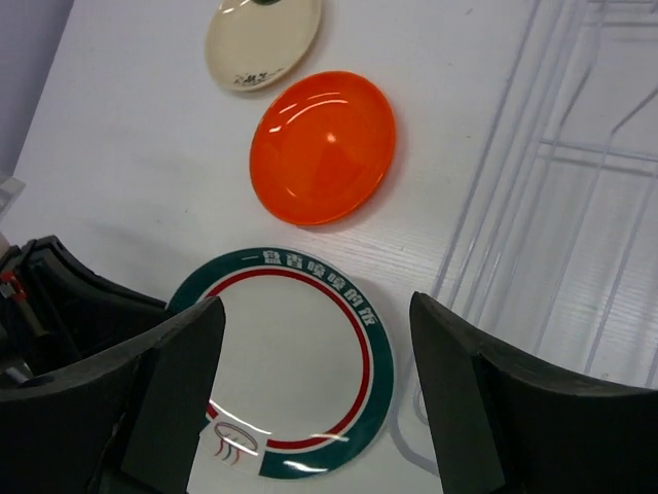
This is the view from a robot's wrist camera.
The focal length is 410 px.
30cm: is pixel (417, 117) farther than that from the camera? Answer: Yes.
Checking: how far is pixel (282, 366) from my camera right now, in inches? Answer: Approximately 14.5in.
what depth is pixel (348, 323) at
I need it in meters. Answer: Approximately 0.348m.
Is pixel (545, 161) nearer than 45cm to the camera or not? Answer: Yes.
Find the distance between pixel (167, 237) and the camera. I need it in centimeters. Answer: Approximately 46.2cm.
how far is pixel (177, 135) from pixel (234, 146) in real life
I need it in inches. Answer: Approximately 3.7in.
